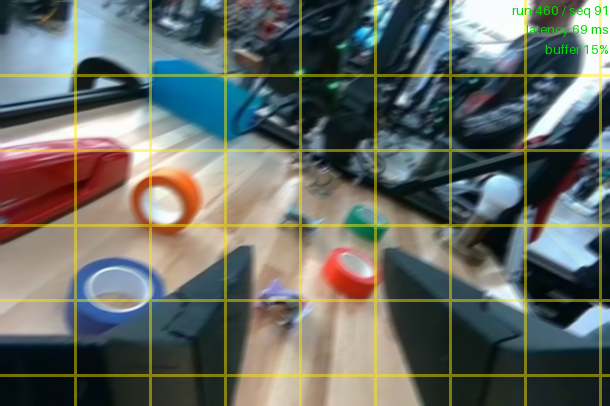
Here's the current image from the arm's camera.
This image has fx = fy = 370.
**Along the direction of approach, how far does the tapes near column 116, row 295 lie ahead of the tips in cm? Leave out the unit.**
14.0

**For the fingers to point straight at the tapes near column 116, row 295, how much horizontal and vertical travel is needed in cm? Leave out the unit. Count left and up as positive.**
[13.9, -10.3]

